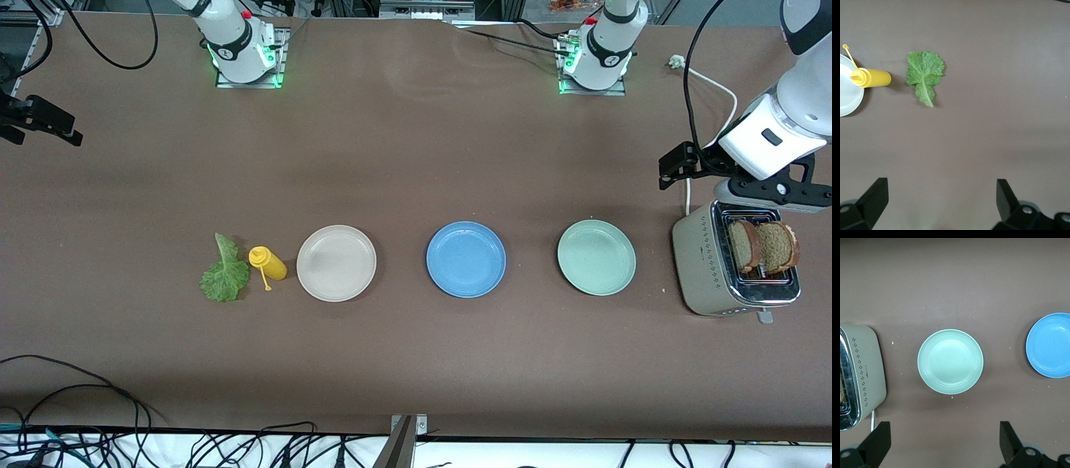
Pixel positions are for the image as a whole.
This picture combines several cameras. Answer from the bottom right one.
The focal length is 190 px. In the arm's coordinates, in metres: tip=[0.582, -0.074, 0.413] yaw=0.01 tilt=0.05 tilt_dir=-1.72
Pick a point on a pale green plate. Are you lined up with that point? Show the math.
Pale green plate: at (950, 361)
Going straight down, the gripper lands at: (955, 357)
Gap right in the picture ≈ -0.015 m
Gap up in the picture ≈ -0.014 m
Picture right, in the arm's axes = (cos(yaw), sin(yaw)) = (cos(0.01), sin(0.01)) = (1.000, 0.010)
Picture up, in the arm's axes = (-sin(yaw), cos(yaw)) = (-0.010, 1.000)
Move = gap right × picture right + gap up × picture up = -0.015 × (1.000, 0.010) + (-0.014) × (-0.010, 1.000) = (-0.015, -0.014) m
Target = tip + move = (0.582, -0.074) + (-0.015, -0.014) = (0.567, -0.088) m
Length of the move = √((-0.015)² + (-0.014)²) = 0.021 m
Lined up (within 0.02 m)? 0.021 ≥ 0.02, so no
